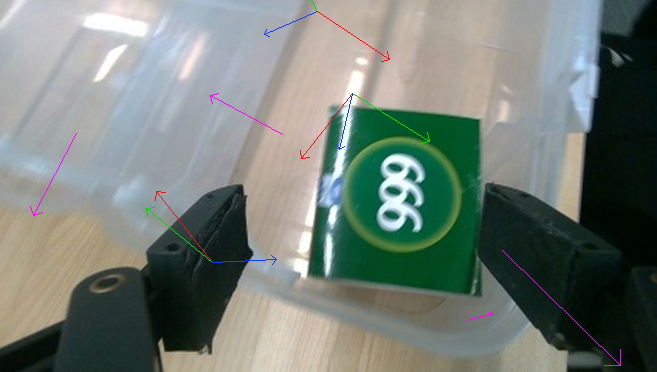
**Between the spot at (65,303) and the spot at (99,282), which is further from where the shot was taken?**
The spot at (65,303).

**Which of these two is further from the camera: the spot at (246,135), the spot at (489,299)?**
The spot at (246,135).

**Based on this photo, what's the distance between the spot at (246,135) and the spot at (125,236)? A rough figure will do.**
~12 cm.

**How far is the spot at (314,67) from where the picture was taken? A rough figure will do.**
~28 cm.

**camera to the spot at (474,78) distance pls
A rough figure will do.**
~27 cm.

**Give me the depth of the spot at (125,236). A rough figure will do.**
~25 cm.

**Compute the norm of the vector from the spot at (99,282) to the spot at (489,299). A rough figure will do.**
~22 cm.

